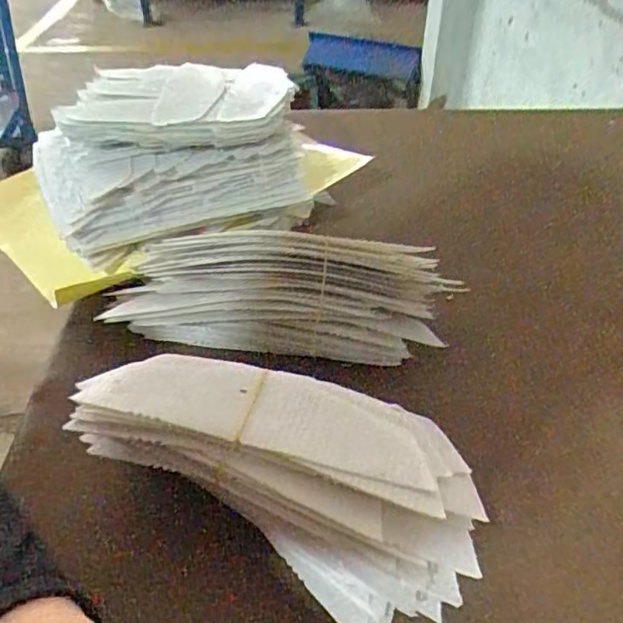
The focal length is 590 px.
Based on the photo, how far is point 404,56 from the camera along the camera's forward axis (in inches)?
68.78

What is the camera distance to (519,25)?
1.262 metres

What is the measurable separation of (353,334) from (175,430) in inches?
5.99

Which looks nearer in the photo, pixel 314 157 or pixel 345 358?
pixel 345 358

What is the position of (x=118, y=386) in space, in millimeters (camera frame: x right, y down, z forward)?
(-105, 41, 320)

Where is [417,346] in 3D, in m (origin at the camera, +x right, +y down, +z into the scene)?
(0.072, 0.024, 0.401)

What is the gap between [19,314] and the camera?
1.454m

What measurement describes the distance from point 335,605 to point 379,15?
8.946 ft

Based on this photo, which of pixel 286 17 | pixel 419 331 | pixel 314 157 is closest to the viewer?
pixel 419 331

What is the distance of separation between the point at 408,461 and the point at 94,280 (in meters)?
0.275

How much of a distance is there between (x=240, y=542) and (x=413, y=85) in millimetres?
1806

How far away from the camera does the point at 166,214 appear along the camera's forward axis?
1.481 ft

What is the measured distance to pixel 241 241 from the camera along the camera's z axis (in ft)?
1.353

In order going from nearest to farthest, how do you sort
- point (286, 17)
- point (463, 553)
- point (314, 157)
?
point (463, 553) < point (314, 157) < point (286, 17)

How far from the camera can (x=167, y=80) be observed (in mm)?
520

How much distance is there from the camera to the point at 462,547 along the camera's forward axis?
0.269m

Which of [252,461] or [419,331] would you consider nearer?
[252,461]

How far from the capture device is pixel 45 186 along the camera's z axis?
0.471 meters

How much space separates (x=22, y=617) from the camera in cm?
22.1

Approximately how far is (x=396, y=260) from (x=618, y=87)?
712 millimetres

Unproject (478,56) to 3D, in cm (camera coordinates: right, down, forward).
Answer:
(44.6, -68.1, 157.0)

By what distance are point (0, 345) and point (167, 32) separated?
1.564 metres

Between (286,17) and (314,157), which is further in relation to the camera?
(286,17)
